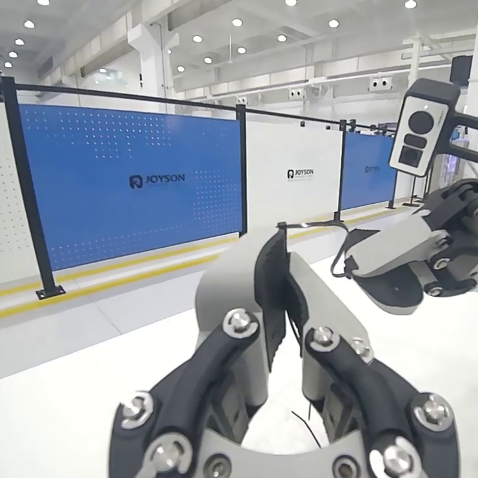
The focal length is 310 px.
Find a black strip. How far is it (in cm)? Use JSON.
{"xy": [8, 84], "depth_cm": 144.8}
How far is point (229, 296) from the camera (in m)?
0.095
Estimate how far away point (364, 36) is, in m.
4.817
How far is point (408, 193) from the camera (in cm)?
449.5
